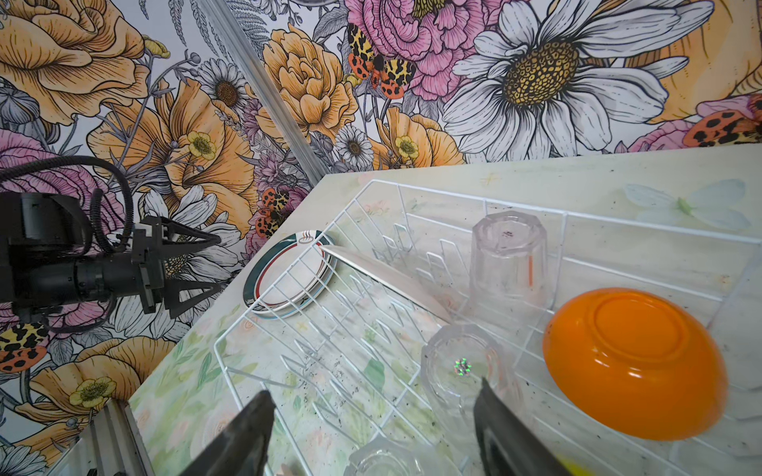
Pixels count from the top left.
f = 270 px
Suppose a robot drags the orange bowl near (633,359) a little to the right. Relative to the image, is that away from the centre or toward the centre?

away from the centre

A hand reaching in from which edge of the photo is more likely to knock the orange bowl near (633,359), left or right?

right

